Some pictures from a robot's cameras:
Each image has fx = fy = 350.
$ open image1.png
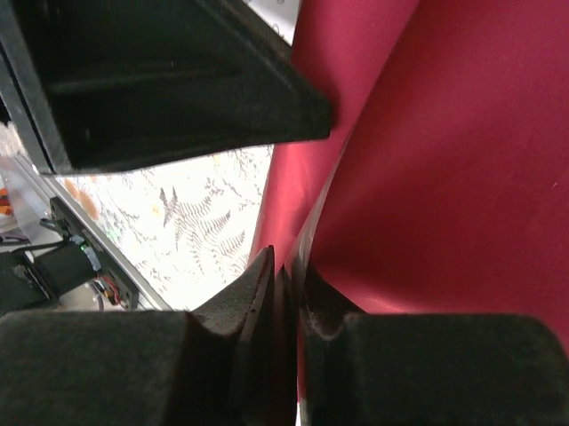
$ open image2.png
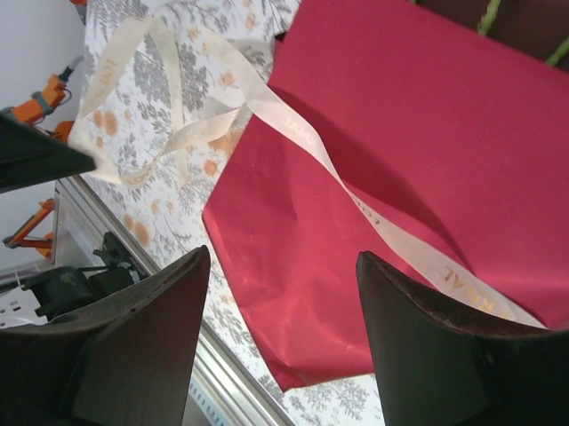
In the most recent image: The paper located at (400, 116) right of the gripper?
yes
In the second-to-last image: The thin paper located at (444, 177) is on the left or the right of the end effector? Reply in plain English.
My answer: right.
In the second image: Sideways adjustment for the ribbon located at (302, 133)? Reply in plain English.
1.4 centimetres to the right.
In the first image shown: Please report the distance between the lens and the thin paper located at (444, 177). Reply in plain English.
It's 15.1 centimetres away.
